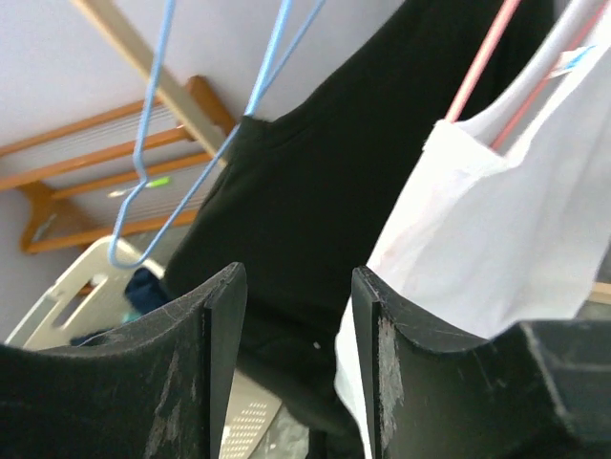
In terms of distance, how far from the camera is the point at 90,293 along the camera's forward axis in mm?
641

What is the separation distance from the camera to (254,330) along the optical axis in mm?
296

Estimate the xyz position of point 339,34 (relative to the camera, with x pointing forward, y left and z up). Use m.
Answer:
(0.474, -0.034, 0.243)

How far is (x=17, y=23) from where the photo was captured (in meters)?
0.473

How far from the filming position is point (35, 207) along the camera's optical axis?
75.9 centimetres

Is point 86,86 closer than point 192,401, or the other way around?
point 192,401

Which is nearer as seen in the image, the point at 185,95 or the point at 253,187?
the point at 253,187

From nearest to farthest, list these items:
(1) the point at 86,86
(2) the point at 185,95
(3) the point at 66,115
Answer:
(2) the point at 185,95 < (1) the point at 86,86 < (3) the point at 66,115

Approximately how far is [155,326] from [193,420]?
23 millimetres

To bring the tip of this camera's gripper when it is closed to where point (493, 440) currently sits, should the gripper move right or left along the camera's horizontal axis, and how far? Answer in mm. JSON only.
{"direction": "right", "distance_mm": 23}

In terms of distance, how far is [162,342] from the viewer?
73 millimetres

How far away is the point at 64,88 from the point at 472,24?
1.884 feet

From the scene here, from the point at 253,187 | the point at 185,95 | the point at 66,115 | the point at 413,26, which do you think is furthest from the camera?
the point at 66,115

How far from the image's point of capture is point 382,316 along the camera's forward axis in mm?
92

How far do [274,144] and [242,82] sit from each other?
38.5 cm

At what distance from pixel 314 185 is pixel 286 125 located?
5.7cm

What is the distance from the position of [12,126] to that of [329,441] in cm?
71.6

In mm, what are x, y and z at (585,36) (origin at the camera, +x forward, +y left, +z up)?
(221, -162, 113)

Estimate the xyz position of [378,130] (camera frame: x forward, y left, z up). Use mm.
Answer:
(265, -46, 68)

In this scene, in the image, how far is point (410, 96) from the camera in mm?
264

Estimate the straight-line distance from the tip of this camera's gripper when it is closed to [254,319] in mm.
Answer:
160

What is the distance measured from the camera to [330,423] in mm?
376

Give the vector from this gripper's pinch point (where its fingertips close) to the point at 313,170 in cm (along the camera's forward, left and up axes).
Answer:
(9.7, -0.4, 5.3)

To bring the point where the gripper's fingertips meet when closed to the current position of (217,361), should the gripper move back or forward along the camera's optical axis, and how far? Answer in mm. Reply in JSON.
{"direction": "back", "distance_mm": 43}

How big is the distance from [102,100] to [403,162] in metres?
0.503

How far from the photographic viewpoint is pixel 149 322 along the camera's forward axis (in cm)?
8.8

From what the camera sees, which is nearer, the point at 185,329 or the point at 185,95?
the point at 185,329
